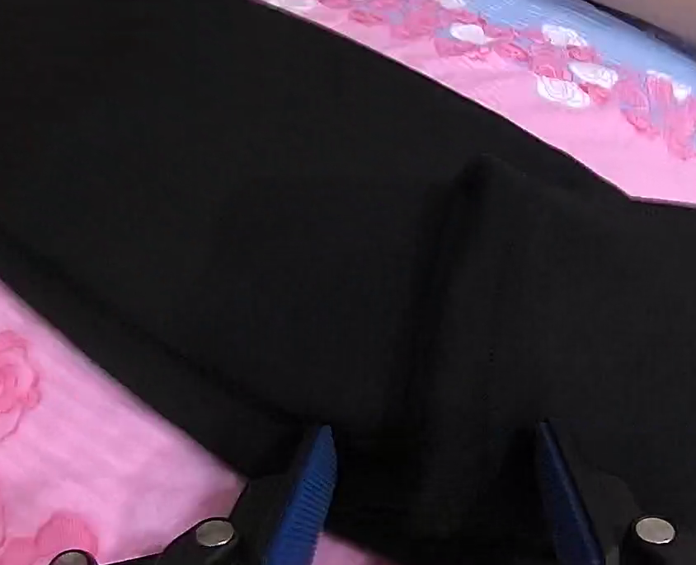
closest between the surface at (510,156) and the surface at (90,478): The surface at (90,478).
more distant: the surface at (185,497) or the surface at (479,65): The surface at (479,65).
the surface at (621,271) z-depth: 16.2 cm.
lens-to-surface at (109,190) distance: 15.6 cm.
the surface at (599,228) distance from viewpoint: 17.0 cm.
direct distance the surface at (479,65)–the surface at (109,190): 23.1 cm.
